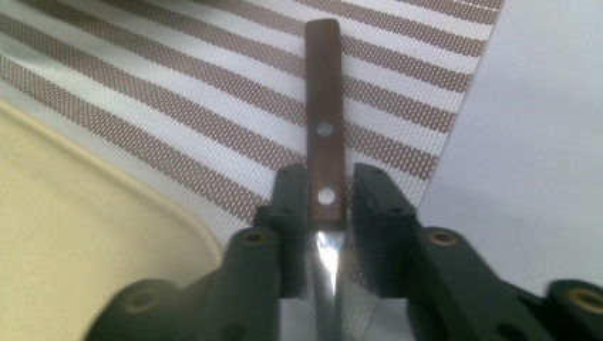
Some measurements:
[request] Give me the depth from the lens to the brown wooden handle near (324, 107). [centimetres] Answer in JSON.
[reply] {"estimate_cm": 9.9}
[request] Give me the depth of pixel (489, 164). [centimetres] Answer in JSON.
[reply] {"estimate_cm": 11.4}
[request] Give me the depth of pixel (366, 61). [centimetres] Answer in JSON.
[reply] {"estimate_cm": 14.0}
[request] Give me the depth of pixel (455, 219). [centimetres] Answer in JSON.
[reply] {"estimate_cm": 10.7}
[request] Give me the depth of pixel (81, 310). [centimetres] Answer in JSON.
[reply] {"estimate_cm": 10.0}
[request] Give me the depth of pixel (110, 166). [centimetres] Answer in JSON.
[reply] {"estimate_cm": 11.1}
